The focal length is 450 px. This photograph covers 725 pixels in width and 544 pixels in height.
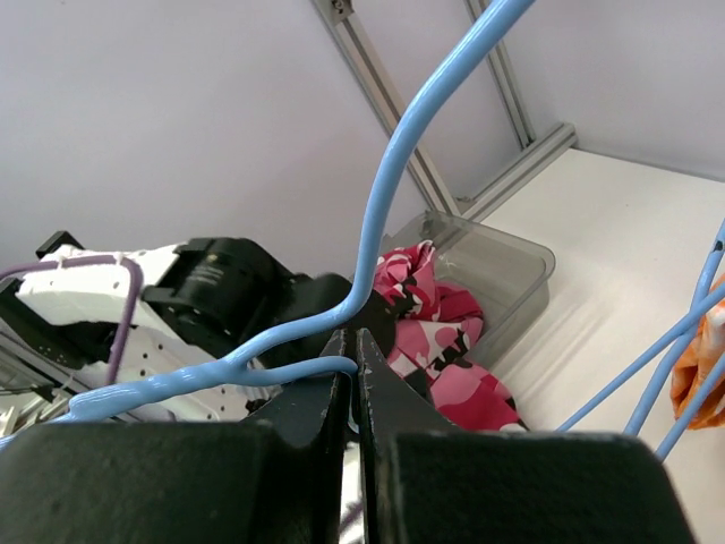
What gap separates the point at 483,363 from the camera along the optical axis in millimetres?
591

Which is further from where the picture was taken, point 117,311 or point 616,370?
point 616,370

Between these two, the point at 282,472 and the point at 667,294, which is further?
the point at 667,294

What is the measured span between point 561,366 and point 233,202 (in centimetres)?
58.3

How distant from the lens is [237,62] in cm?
69.5

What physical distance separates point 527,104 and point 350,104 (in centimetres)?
39.2

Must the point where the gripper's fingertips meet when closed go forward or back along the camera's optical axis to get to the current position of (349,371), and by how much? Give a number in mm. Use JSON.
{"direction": "back", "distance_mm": 41}

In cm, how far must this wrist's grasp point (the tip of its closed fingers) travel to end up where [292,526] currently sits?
10.5

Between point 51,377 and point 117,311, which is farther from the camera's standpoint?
point 51,377

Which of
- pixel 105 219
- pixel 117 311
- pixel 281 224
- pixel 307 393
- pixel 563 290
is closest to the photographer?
pixel 307 393

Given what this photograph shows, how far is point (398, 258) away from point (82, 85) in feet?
1.707

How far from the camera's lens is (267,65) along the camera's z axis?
28.08 inches

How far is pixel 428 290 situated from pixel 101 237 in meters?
0.539

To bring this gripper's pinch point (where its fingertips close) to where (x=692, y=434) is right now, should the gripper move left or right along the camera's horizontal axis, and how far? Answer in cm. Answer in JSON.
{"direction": "right", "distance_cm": 34.2}

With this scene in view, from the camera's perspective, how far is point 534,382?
57.7 centimetres

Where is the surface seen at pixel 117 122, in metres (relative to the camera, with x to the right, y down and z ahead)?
(-0.372, -0.232, 0.668)

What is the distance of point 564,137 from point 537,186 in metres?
0.116

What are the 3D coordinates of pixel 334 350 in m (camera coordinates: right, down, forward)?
(-0.007, 0.020, 0.120)

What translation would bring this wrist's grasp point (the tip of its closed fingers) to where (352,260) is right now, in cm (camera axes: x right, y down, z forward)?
(-1.6, -5.3, 78.0)

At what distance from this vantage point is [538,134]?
956 millimetres

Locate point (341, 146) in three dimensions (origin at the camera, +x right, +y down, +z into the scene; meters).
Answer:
(-0.038, -0.237, 0.817)

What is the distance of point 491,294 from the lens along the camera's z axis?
28.15 inches

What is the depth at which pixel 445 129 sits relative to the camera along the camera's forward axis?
0.900 metres

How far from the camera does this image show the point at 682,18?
555 mm

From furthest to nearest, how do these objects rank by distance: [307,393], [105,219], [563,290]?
[105,219]
[563,290]
[307,393]

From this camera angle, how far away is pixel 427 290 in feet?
1.955

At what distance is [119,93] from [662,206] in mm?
831
